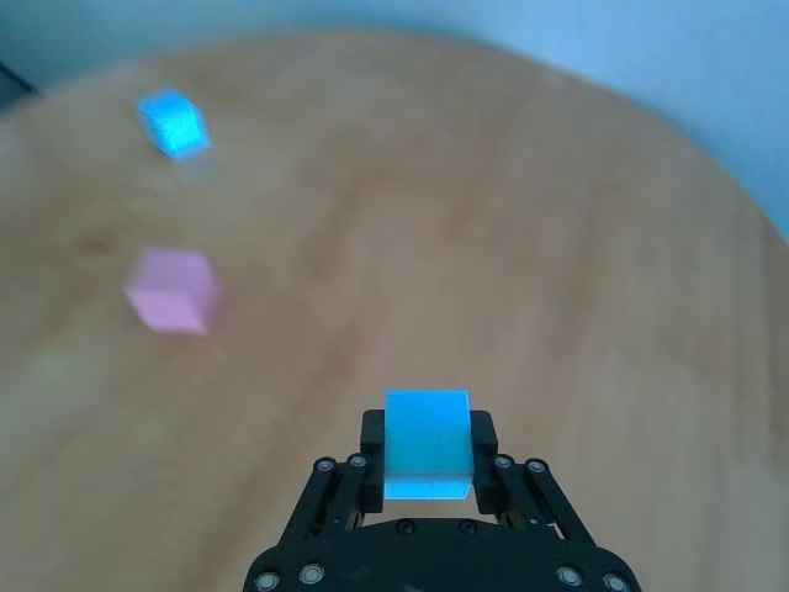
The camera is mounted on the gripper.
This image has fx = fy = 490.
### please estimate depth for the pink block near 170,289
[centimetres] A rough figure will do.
24cm

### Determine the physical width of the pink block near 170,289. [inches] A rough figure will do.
2in

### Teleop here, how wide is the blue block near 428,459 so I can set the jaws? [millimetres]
27mm

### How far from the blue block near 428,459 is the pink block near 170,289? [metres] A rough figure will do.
0.16m

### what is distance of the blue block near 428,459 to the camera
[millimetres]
151mm

